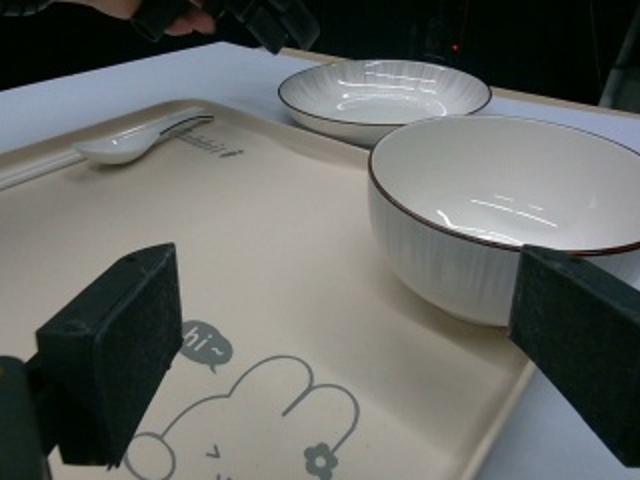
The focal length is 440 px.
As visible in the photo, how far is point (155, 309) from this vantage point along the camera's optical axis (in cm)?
8.2

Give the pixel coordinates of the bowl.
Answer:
(517, 211)

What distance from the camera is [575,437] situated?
0.16 metres

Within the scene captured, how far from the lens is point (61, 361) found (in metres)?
0.06

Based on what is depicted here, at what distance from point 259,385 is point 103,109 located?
399 millimetres

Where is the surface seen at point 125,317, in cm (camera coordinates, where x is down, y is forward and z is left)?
(1.2, 7.0, 3.2)

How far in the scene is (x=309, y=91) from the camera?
0.43m

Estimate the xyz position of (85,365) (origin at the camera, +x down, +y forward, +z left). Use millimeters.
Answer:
(18, 61, 34)

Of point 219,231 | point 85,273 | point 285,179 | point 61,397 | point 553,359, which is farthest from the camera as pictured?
point 285,179

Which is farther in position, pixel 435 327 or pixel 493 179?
pixel 493 179

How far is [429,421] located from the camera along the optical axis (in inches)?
6.29

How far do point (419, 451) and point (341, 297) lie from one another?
81 mm

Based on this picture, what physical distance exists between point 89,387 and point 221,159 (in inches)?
11.60

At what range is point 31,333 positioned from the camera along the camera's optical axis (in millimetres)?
197

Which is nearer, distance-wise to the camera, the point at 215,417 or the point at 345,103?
the point at 215,417

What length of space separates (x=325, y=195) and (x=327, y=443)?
0.569 ft

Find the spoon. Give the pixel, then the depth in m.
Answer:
(137, 141), 0.358 m

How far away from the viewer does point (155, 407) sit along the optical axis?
0.17 m

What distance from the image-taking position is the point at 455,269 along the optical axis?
0.16 metres
